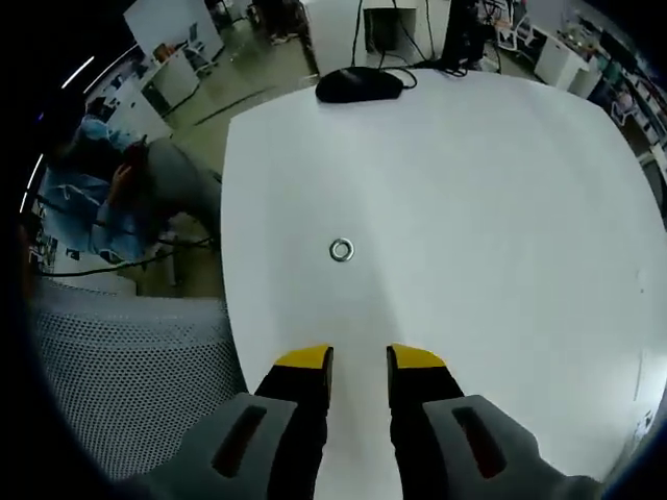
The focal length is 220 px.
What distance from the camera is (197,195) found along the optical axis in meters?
0.570

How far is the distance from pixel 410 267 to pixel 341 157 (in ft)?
0.419

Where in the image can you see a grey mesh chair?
[126, 375]

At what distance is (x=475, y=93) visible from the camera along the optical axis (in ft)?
0.768

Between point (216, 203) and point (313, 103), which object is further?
point (216, 203)

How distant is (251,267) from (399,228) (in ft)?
0.443

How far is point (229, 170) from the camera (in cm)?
22.7

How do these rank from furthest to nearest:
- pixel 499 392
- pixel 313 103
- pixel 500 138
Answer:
pixel 313 103 → pixel 500 138 → pixel 499 392

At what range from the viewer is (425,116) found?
221 millimetres

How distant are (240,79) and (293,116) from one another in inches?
114.95

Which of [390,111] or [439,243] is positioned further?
[390,111]

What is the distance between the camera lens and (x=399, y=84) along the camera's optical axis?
22.3 centimetres

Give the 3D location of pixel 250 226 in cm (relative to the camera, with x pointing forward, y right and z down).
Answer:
(19.8, -9.5, -2.3)

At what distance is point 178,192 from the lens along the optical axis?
1.689 feet

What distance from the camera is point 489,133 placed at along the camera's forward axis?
206 millimetres

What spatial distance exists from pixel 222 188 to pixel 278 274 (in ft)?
0.443

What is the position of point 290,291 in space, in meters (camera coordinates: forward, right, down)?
(0.175, -0.048, 0.034)

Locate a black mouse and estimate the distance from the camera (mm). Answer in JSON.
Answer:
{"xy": [357, 83], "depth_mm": 219}

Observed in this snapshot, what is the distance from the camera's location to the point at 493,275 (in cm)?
16.0

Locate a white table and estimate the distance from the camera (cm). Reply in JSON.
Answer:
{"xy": [500, 208], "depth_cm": 17.6}
